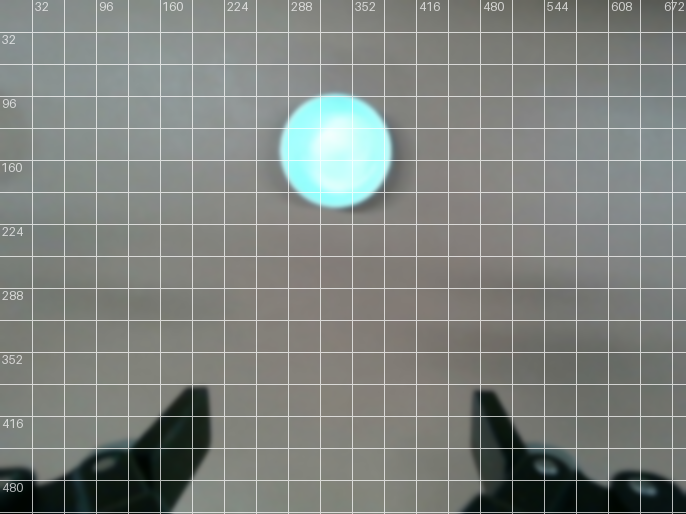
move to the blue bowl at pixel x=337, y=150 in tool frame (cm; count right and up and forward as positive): -3, +12, +37
